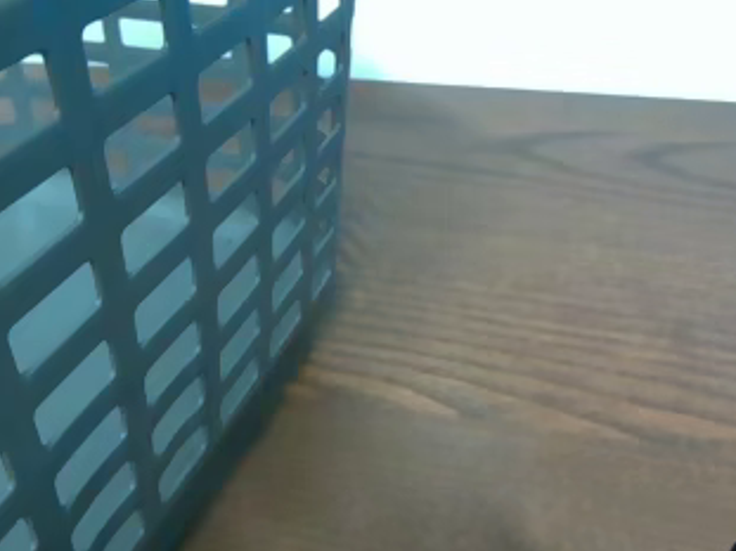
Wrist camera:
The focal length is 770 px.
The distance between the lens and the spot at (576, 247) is 17 inches.
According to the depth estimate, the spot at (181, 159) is 7 inches from the camera.
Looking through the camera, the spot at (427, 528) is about 11 inches away.
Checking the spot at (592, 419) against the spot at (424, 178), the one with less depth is the spot at (592, 419).
